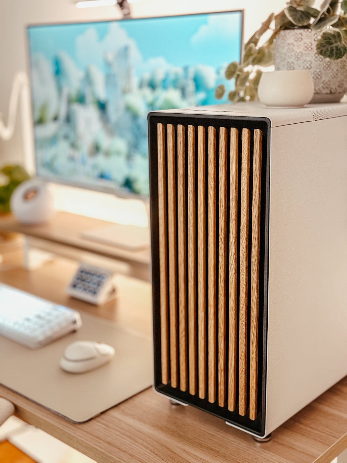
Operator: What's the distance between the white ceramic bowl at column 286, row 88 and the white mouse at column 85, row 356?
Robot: ~0.65m.
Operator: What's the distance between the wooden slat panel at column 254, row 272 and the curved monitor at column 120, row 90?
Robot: ~0.84m.
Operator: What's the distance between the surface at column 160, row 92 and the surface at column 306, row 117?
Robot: ~0.67m.
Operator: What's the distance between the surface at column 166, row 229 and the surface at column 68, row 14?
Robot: ~1.22m.
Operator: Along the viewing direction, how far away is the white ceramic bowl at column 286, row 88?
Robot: ~1.41m.
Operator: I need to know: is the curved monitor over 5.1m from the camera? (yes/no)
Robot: No.
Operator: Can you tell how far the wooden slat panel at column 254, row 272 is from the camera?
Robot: ~1.37m.
